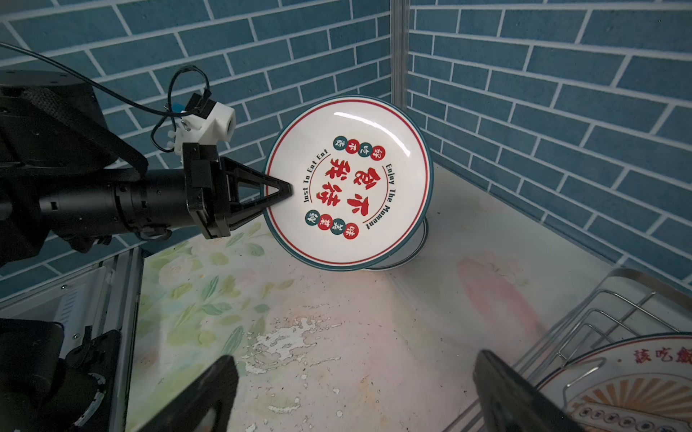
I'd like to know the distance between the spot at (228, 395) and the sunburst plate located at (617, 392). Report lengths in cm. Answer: Estimated: 32.8 cm.
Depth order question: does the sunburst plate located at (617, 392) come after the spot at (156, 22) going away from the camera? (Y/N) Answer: N.
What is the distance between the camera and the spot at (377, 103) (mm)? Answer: It's about 273 mm away.
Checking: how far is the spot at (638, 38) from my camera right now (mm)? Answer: Its depth is about 297 mm.
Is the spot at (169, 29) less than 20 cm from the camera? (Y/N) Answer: N.
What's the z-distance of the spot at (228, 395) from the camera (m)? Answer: Somewhere near 0.087 m.
